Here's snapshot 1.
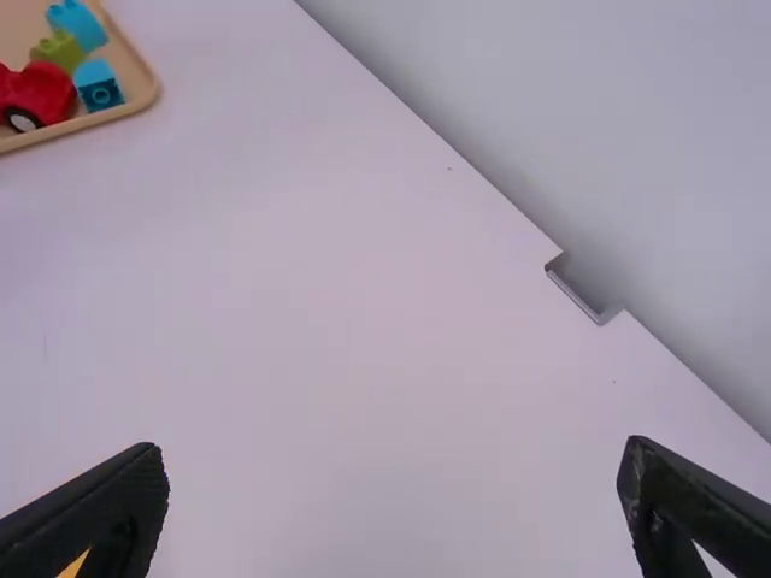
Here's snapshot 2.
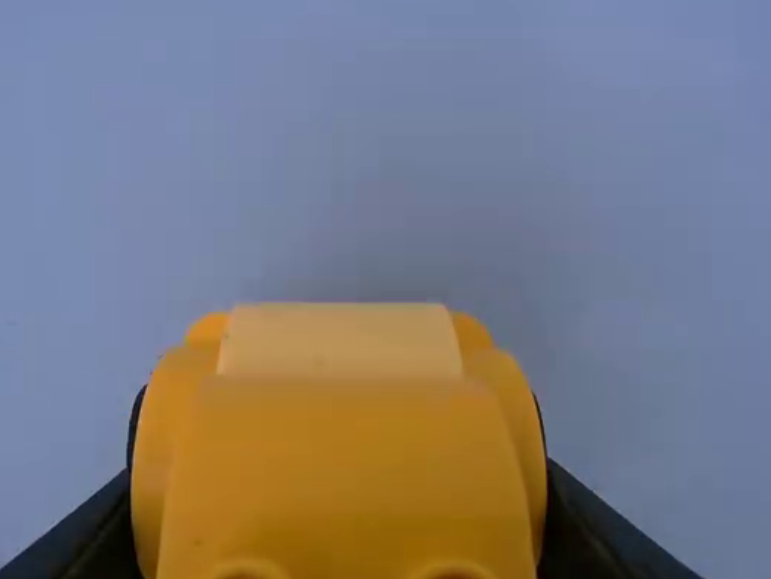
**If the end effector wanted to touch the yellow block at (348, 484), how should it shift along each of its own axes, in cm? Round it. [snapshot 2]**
Reaching the yellow block at (348, 484) means the fingers travel 0 cm to the right, 2 cm up and 2 cm back.

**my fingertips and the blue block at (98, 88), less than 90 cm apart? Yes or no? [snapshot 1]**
Yes

